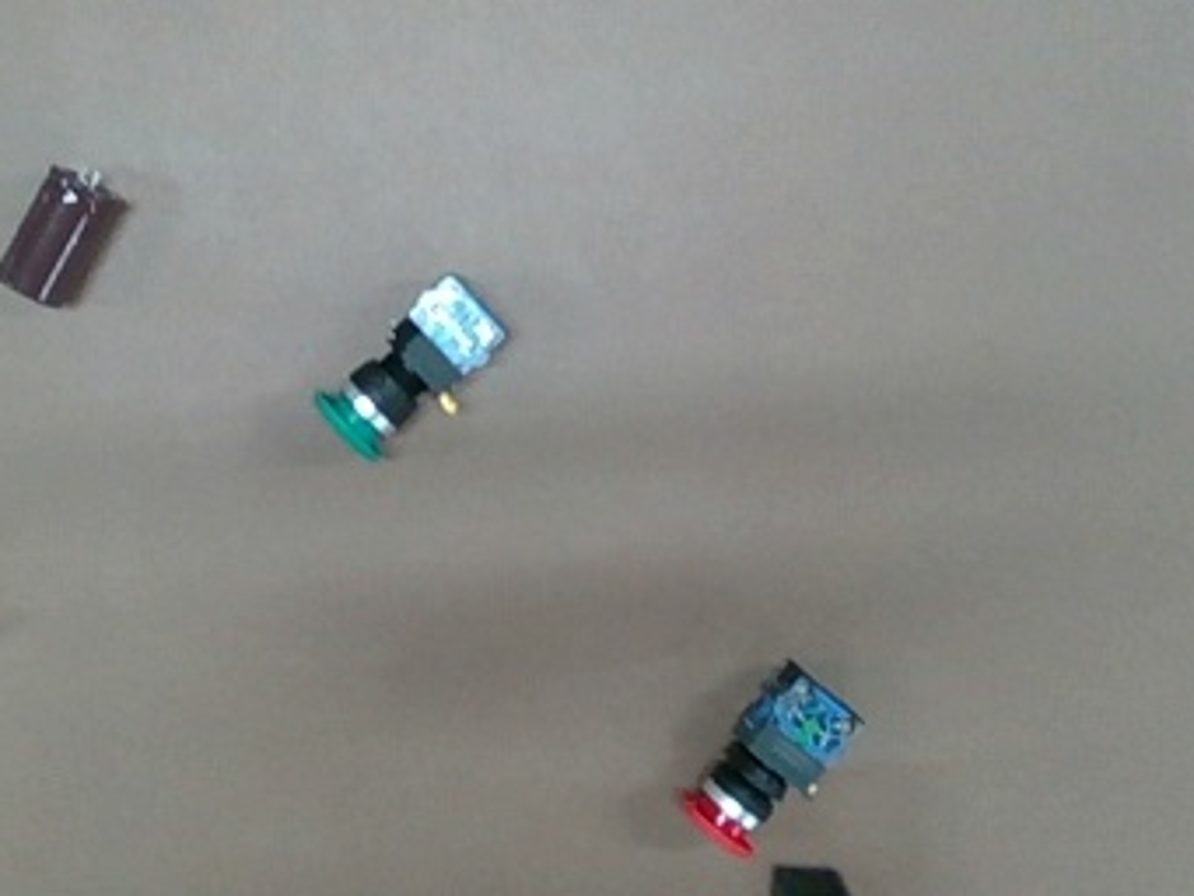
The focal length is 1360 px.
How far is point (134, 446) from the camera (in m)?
0.572
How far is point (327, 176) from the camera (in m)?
0.557
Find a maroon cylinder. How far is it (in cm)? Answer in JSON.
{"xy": [68, 222], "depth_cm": 53.6}
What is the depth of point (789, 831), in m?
0.588
